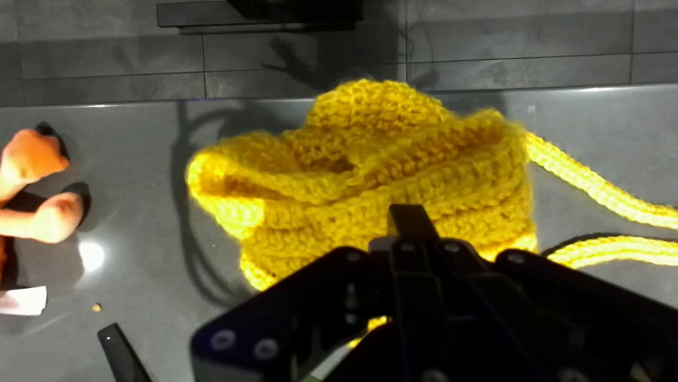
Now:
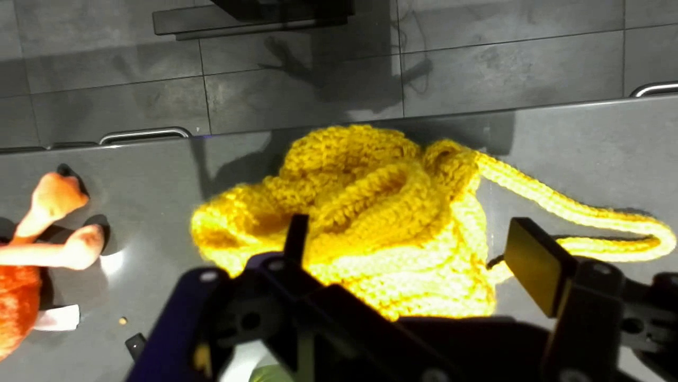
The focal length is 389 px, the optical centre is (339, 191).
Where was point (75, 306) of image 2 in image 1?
[42, 288]
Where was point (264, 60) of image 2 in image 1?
[268, 60]
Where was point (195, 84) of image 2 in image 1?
[195, 79]
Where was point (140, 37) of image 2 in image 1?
[142, 29]
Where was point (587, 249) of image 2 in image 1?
[642, 250]
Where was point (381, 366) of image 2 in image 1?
on the gripper
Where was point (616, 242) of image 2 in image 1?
[675, 244]
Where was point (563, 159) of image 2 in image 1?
[617, 147]
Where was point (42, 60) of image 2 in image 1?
[38, 45]
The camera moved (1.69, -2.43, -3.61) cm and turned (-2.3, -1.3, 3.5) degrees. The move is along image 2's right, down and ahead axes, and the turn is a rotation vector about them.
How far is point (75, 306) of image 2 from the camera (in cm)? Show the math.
Same point in image 1: (42, 288)
Lens distortion: small
With the camera's turn undone = (42, 288) rotated by (2.3, 1.3, -3.5) degrees = (64, 287)
Shift in y = 287 - 306 = -19 px
Pixels from centre = 287 - 191 = 96 px
Depth = (focal length * move down - pixels from centre * move ahead) / shift = (389 * (-2.43) - 96 * (-3.61)) / (-19) = (-945.27 - (-346.56)) / (-19) = -598.71 / (-19) = 31.5 cm
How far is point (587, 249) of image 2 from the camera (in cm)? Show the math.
Same point in image 1: (642, 250)
Lens distortion: small
With the camera's turn undone = (642, 250) rotated by (2.3, 1.3, -3.5) degrees = (658, 216)
Shift in x = 658 - 587 = 71 px
Pixels from centre = 658 - 339 = 319 px
Depth = (focal length * move right - pixels from centre * move ahead) / shift = (389 * 1.69 - 319 * (-3.61)) / 71 = (657.41 - (-1151.59)) / 71 = 1809 / 71 = 25.5 cm
